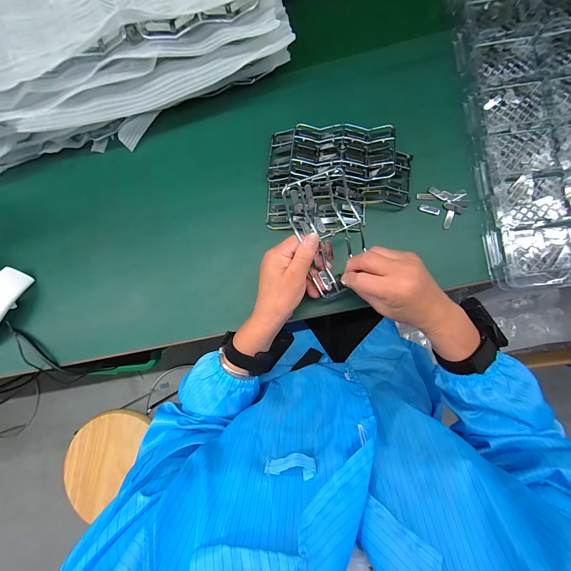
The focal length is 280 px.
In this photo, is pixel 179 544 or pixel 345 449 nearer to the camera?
pixel 179 544

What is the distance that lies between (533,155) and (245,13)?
0.44 m

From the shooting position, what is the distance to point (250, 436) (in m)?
0.27

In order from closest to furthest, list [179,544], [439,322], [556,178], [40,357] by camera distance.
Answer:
[179,544] → [439,322] → [556,178] → [40,357]

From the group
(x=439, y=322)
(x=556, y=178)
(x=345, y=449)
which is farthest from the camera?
(x=556, y=178)

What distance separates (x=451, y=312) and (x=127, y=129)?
550 millimetres

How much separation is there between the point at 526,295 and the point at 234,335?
3.177 ft

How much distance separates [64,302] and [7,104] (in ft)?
0.95

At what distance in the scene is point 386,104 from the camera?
0.44 m

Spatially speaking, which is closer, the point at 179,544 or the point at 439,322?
the point at 179,544

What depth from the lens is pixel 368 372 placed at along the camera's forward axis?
0.52 m

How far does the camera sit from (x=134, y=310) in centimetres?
45.2

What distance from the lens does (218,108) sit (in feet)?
1.52

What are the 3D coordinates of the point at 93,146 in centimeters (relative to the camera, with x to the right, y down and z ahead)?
(-32.7, -23.6, 46.9)

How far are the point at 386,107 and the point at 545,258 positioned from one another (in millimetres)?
328

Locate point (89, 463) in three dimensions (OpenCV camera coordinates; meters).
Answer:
(-0.532, 0.484, 0.748)

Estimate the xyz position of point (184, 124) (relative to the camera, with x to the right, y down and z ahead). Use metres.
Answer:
(-0.172, -0.276, 0.471)

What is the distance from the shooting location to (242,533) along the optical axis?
0.613 feet

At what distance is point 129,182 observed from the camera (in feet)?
1.58

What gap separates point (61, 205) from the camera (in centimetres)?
47.7

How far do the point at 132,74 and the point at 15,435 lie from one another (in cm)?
164.0

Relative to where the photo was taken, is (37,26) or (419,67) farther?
(419,67)

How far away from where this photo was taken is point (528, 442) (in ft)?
0.95
